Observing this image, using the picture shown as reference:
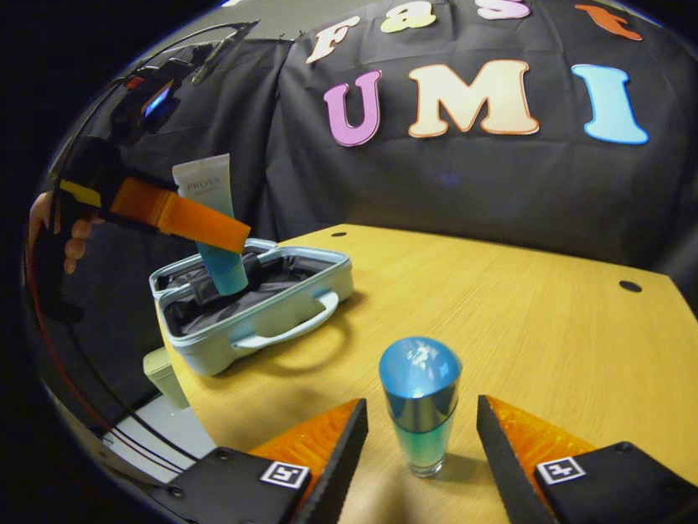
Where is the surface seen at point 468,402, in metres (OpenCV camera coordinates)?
(0.112, 0.161, 0.215)

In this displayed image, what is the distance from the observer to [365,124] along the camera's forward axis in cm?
80.3

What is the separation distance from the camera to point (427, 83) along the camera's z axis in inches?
24.99

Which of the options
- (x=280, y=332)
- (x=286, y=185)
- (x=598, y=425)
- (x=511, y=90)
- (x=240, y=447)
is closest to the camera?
(x=598, y=425)

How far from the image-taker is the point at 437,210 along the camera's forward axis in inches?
30.23

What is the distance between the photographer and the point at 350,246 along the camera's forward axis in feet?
2.49

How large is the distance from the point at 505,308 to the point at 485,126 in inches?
22.69

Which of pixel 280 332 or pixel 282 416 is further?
pixel 280 332

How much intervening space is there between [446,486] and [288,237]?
1185 mm

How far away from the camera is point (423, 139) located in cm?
71.5

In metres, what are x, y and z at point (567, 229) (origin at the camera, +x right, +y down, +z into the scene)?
(0.554, -0.114, 0.526)

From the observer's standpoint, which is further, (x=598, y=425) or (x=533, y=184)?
(x=533, y=184)

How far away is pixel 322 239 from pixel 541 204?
2.205ft

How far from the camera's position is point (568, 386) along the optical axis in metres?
0.19

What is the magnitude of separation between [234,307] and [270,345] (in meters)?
0.17

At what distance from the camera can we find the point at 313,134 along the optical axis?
972mm

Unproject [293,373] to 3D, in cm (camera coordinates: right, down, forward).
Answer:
(-7.7, 15.3, 30.9)

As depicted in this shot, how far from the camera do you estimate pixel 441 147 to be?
0.69 metres

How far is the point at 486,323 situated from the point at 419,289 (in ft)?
0.50

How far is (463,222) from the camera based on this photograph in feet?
2.39

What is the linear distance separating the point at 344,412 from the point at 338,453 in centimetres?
3.8

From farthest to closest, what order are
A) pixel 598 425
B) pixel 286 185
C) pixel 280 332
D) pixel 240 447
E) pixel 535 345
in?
pixel 286 185 > pixel 280 332 > pixel 535 345 > pixel 240 447 > pixel 598 425

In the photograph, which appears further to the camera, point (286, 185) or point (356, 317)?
point (286, 185)
